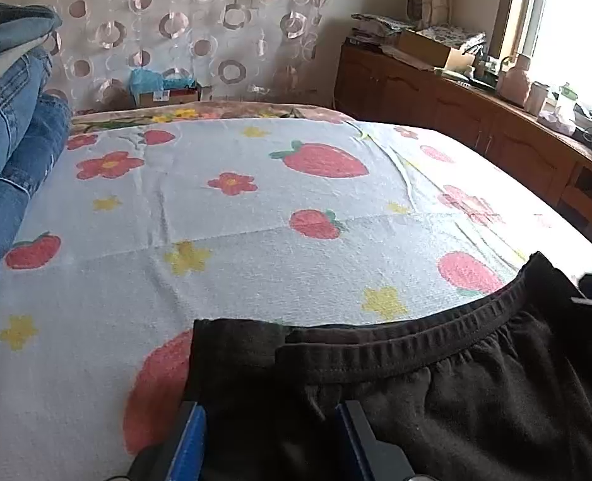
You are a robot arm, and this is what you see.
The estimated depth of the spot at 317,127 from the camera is 0.409 metres.
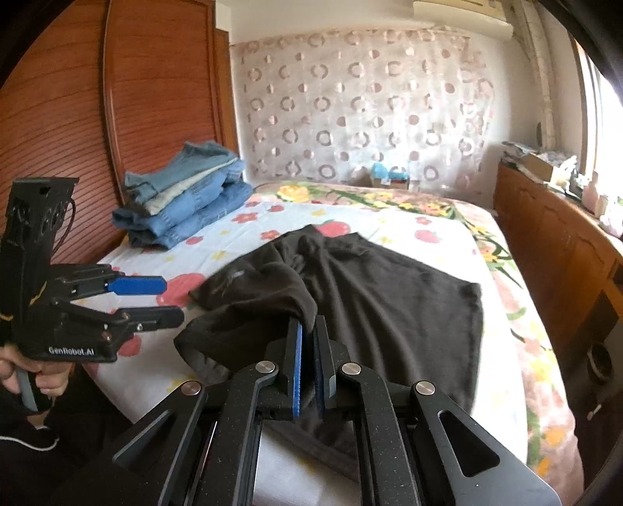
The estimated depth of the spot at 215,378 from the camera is 0.138 metres.
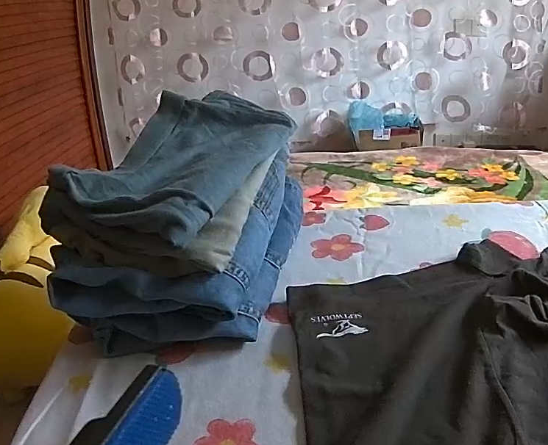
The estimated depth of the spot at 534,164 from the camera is 1.351 metres.
